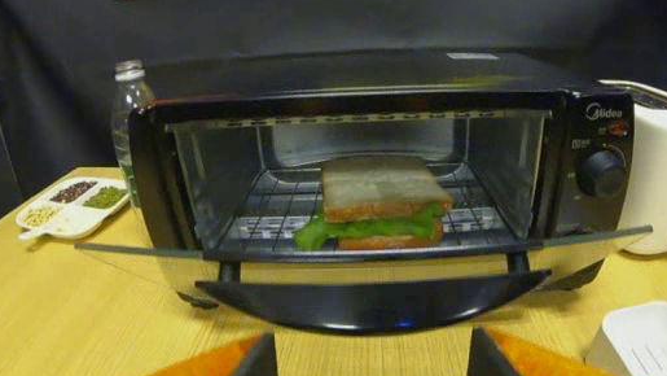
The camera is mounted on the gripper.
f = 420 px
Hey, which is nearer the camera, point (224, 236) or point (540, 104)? point (540, 104)
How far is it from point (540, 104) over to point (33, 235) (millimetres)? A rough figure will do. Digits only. 538
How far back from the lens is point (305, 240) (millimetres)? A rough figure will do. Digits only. 327
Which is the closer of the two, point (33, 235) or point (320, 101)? point (320, 101)
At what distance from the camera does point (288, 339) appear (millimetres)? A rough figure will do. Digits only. 294
